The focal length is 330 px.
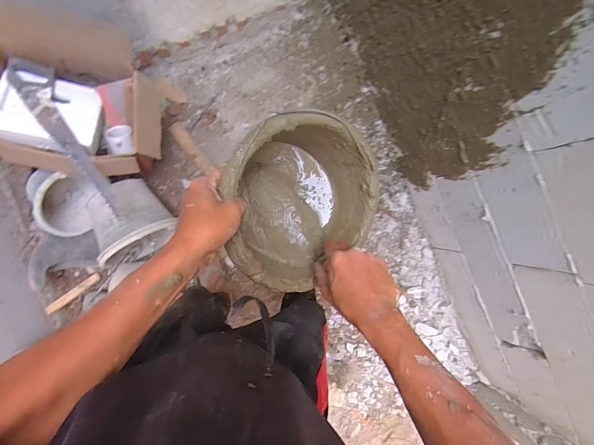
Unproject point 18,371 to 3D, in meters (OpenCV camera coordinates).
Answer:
(-0.224, 0.119, 0.257)

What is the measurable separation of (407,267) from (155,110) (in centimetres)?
109.4

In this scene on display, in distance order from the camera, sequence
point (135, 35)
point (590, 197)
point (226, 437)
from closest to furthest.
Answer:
point (226, 437), point (590, 197), point (135, 35)

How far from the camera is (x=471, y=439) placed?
1.055 feet

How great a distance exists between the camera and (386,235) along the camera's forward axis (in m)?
1.353

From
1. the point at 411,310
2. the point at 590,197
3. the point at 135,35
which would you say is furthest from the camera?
the point at 411,310

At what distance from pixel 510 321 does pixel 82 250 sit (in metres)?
1.440

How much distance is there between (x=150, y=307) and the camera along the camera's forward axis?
32.0cm

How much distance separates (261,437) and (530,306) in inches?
37.88

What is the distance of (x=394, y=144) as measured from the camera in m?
1.304

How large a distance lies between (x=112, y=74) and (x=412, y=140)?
1013 millimetres

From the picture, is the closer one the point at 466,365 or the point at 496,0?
the point at 496,0

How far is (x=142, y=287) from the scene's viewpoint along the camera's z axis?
31.5cm

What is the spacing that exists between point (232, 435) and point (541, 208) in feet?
2.762

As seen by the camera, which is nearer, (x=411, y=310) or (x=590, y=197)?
(x=590, y=197)

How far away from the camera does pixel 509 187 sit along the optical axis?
0.846 metres

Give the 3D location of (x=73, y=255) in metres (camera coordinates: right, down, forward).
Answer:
(-0.780, 0.115, 1.126)

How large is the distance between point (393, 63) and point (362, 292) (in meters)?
0.928

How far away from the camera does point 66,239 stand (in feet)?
3.505

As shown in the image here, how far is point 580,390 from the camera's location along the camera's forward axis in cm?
89.4

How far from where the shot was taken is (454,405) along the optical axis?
13.73 inches

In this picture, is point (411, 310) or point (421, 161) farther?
point (411, 310)

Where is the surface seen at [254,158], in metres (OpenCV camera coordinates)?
(-0.071, -0.105, 0.542)
